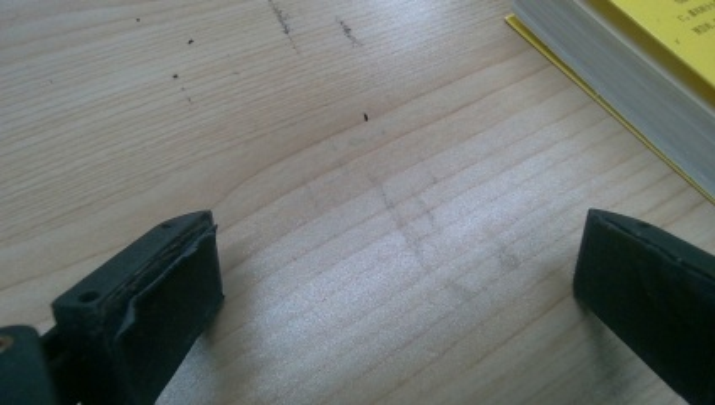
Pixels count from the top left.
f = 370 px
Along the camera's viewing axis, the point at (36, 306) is 0.098 metres out.
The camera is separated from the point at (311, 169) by 0.115 metres.
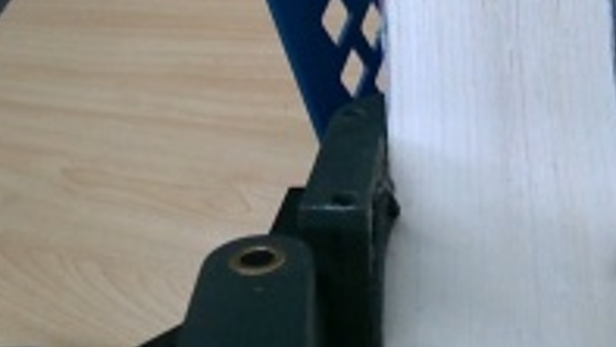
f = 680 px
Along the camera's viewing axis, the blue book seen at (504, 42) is 0.093 metres out.
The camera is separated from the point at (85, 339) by 0.424 metres.
